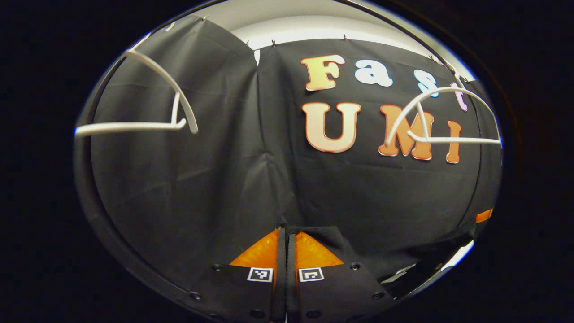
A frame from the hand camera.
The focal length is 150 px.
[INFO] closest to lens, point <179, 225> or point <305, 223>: point <179, 225>
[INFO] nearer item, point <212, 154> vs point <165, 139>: point <165, 139>
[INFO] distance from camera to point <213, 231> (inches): 22.0
